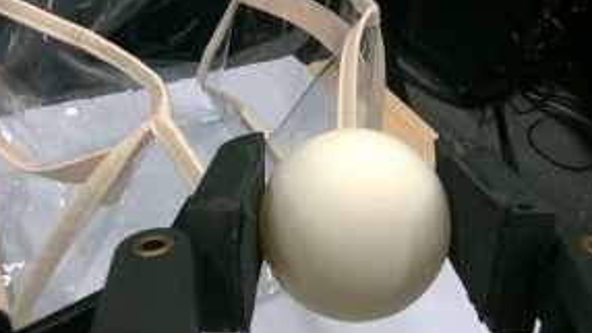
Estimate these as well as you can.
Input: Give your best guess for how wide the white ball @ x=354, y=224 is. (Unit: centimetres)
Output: 3.8 cm.
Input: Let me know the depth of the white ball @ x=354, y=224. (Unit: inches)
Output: 3.3 in.
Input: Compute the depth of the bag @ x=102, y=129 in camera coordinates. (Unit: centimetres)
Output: 42.9 cm.
